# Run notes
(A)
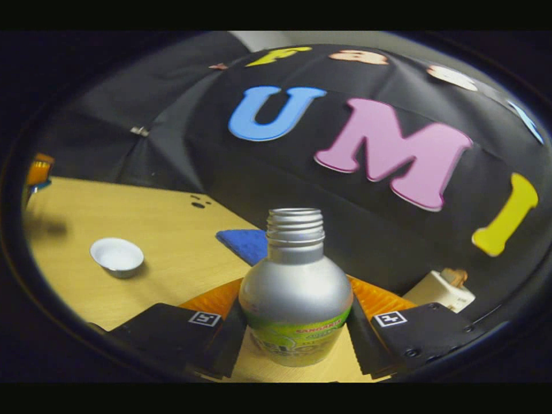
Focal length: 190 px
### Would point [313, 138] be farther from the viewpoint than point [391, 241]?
Yes

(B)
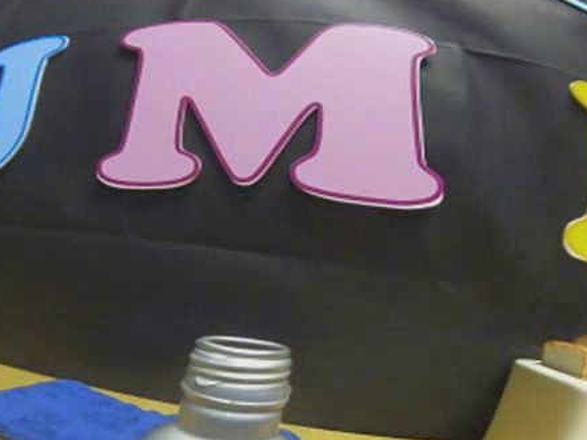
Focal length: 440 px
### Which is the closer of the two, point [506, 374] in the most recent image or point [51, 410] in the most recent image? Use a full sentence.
Checking point [506, 374] in the most recent image against point [51, 410] in the most recent image, the one with less depth is point [51, 410] in the most recent image.

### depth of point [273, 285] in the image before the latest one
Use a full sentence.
Measured from the camera, point [273, 285] in the image before the latest one is 3.0in away.

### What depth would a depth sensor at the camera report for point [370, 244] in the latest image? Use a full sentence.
Point [370, 244] in the latest image is at a depth of 17.8in.

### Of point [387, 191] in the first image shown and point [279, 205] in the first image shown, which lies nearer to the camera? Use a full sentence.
Of point [387, 191] in the first image shown and point [279, 205] in the first image shown, the one in front from the camera's view is point [387, 191] in the first image shown.

